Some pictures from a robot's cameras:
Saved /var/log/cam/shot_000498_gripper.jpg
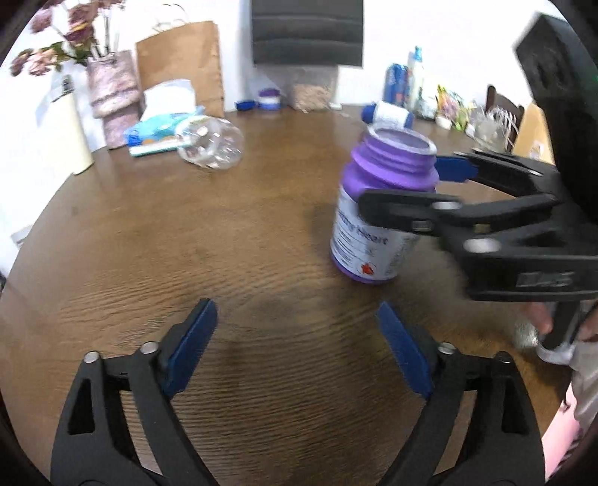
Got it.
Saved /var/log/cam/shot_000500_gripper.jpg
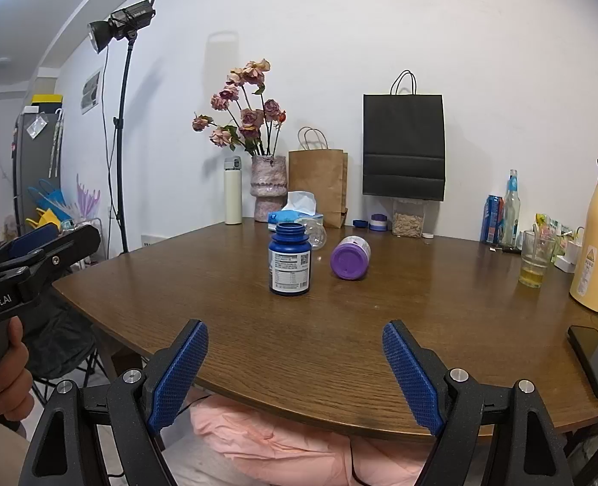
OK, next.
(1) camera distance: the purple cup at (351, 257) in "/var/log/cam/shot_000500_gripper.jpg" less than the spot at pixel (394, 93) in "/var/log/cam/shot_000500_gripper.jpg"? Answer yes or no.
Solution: Yes
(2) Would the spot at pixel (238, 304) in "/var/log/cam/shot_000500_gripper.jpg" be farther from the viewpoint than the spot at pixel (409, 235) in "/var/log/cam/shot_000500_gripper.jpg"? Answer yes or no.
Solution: No
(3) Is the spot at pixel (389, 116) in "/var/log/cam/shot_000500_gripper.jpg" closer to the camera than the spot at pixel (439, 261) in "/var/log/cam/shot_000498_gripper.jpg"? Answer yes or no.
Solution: No
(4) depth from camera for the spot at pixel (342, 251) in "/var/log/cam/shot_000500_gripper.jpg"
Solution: 41.7cm
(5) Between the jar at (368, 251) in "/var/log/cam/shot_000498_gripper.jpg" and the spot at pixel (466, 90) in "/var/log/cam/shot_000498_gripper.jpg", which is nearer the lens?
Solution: The jar at (368, 251) in "/var/log/cam/shot_000498_gripper.jpg"
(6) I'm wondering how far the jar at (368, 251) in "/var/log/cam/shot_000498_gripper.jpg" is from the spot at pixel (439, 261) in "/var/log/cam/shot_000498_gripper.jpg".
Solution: 9.8cm
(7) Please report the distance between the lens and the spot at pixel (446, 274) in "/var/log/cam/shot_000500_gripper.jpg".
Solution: 45.8cm
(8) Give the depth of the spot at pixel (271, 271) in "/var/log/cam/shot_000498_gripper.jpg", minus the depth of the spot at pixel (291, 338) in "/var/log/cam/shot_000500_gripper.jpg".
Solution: -9.9cm
